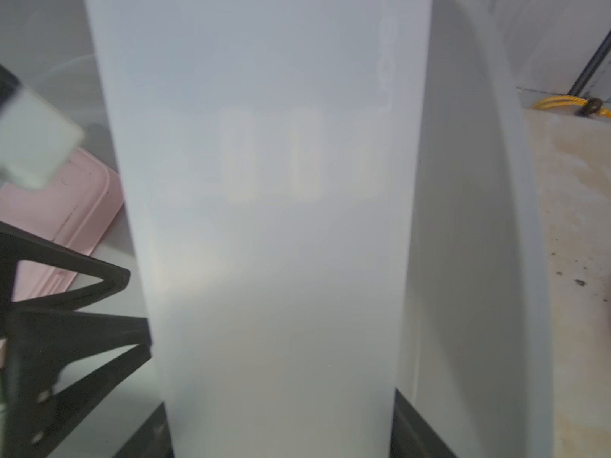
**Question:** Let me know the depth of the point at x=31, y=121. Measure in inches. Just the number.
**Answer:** 3.0

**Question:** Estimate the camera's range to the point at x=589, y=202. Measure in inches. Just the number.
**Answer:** 7.6

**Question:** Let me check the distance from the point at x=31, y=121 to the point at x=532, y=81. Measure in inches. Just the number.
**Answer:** 11.7

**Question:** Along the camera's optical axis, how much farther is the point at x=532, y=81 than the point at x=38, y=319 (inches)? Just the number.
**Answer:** 4.8

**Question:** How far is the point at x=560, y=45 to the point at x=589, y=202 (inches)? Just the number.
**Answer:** 3.9

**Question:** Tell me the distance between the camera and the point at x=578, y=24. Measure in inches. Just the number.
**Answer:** 6.9

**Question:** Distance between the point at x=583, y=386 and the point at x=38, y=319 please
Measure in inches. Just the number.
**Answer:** 11.5

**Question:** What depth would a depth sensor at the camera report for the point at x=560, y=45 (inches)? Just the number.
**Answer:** 7.4

